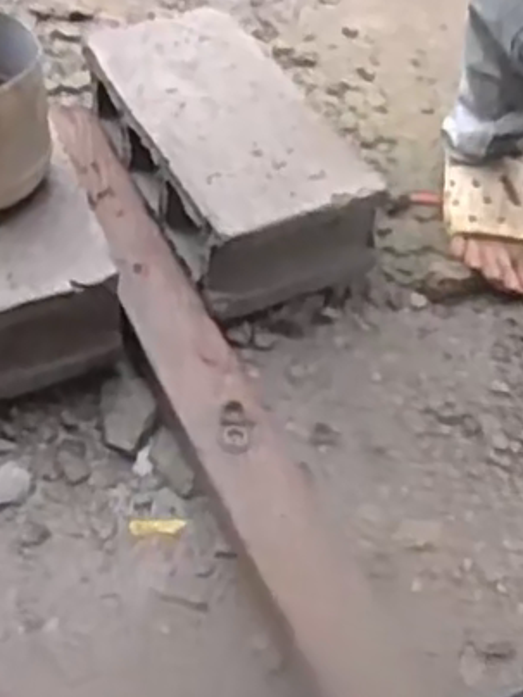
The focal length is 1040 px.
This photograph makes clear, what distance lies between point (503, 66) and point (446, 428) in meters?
0.366

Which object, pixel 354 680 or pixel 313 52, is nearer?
pixel 354 680

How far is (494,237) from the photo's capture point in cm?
112.9

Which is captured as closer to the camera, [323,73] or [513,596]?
[513,596]

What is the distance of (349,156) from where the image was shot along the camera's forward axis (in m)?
1.059

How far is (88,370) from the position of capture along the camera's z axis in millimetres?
1020

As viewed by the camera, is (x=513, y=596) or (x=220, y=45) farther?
(x=220, y=45)

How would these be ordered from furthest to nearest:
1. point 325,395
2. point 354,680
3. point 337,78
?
1. point 337,78
2. point 325,395
3. point 354,680

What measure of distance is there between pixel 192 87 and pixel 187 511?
45.7 cm

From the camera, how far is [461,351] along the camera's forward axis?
1094mm

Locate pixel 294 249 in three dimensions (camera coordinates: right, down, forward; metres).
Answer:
(0.033, -0.099, 1.038)

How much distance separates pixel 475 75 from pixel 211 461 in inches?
19.18

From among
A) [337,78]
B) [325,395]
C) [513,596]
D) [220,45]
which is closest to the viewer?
[513,596]

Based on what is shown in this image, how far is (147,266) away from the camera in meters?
1.064

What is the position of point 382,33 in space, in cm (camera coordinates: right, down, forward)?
(16.8, -43.7, 141.4)

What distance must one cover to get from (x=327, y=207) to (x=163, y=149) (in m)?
0.180

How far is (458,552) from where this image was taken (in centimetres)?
96.1

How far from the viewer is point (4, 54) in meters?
0.973

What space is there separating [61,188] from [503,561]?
539 millimetres

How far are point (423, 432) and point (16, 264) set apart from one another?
424 mm

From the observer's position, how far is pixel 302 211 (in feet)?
3.334

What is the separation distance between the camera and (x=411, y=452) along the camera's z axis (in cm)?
102.9

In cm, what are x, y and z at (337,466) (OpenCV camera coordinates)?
(7.2, 11.1, 101.6)
